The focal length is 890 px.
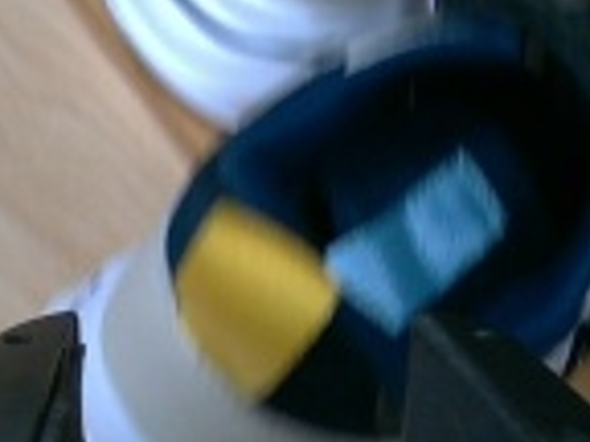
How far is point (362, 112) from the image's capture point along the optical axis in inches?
5.86

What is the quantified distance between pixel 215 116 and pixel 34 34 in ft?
0.204

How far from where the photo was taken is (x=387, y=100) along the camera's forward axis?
149mm

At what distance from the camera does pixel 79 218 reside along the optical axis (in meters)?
0.242

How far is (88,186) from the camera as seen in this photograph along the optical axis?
0.248m

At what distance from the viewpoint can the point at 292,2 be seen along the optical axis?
23.8cm

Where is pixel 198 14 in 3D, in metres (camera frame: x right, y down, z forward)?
(-0.026, -0.053, 0.238)

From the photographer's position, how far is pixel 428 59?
0.489 ft

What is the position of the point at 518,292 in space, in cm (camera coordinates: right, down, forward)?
(3.4, 1.2, 14.4)

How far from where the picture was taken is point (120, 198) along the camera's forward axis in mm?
250

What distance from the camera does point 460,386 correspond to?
3.49 inches

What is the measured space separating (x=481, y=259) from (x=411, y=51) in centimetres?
3.5

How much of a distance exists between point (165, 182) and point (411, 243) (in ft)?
0.423

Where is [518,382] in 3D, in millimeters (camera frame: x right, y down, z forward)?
(21, 15, 85)

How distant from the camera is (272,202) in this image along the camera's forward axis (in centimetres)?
14.3
